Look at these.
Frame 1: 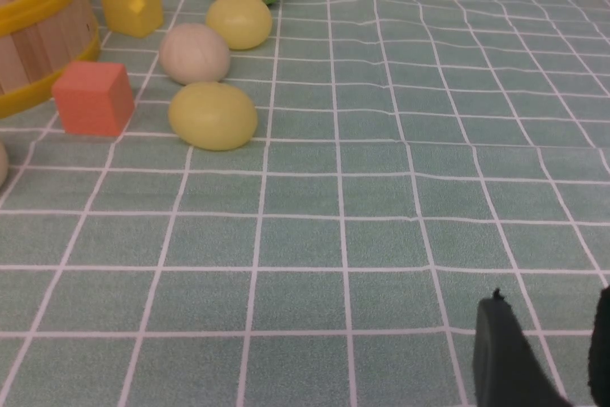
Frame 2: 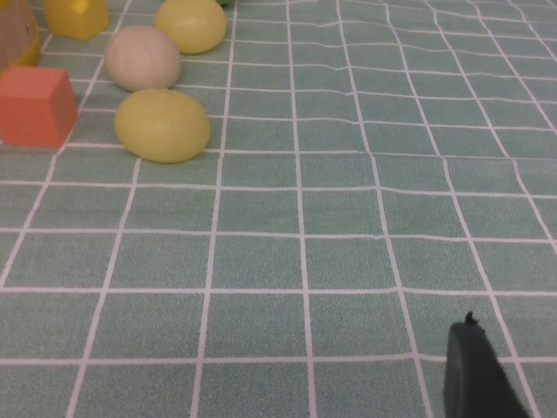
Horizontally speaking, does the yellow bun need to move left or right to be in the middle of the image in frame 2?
Right.
